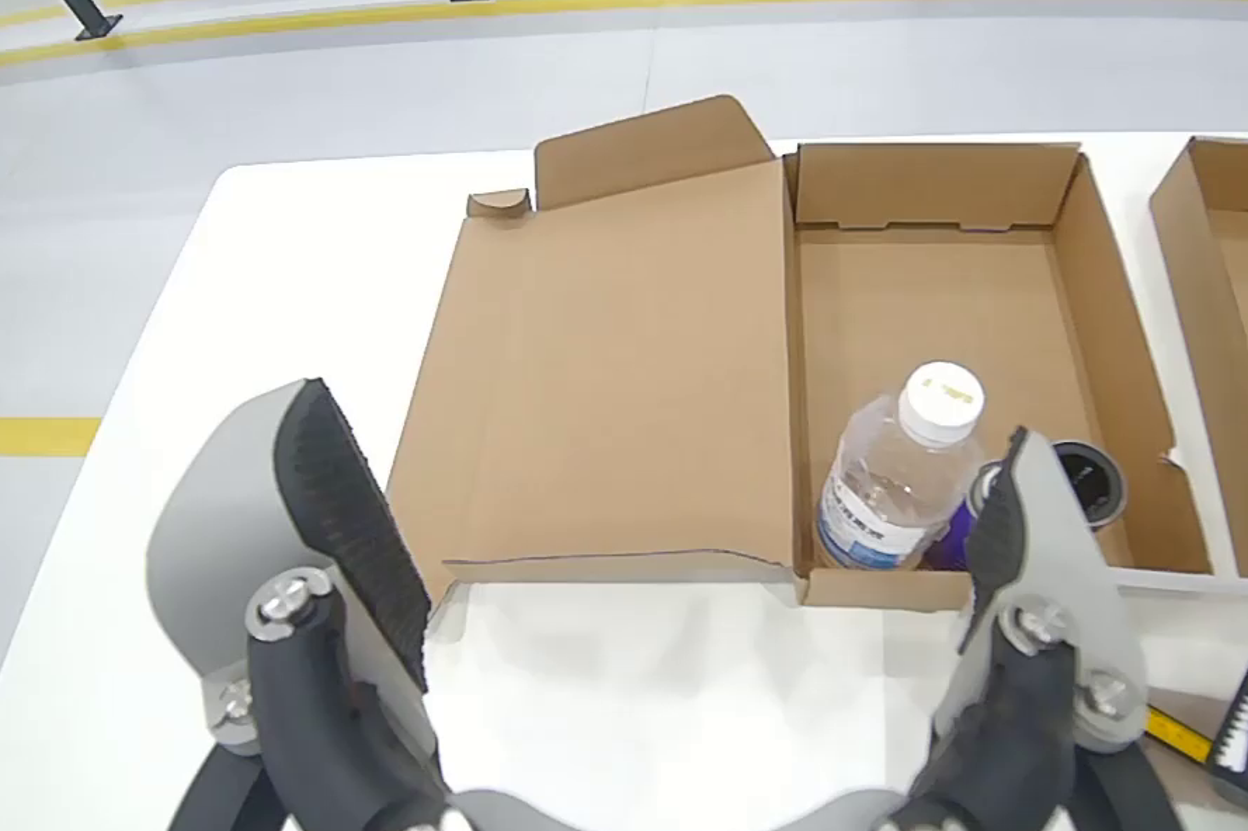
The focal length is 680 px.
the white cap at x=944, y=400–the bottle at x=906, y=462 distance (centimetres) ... 3.7
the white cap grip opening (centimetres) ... 3.0
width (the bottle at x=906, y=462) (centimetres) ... 6.0
